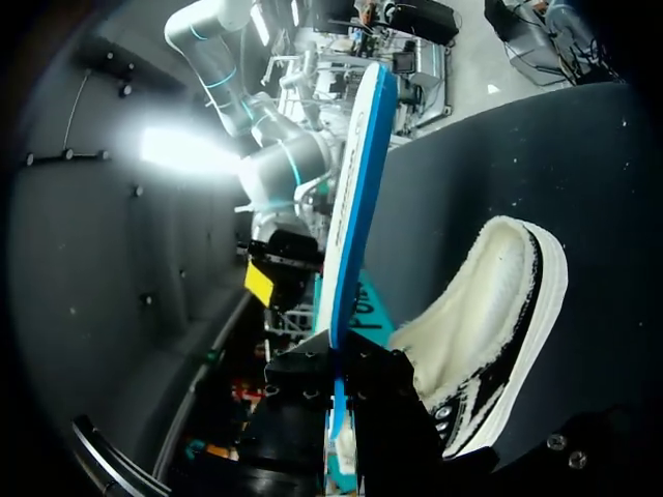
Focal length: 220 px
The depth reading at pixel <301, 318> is 4.1m.
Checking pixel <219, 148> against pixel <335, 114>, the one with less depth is pixel <219, 148>.
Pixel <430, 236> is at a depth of 0.3m.
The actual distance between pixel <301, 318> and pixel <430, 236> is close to 4.1m.
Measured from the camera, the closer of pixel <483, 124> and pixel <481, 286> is pixel <481, 286>.
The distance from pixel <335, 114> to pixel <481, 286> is 4.6m.
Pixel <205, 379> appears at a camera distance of 2.4m.
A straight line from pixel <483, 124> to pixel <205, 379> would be 3.6m long.
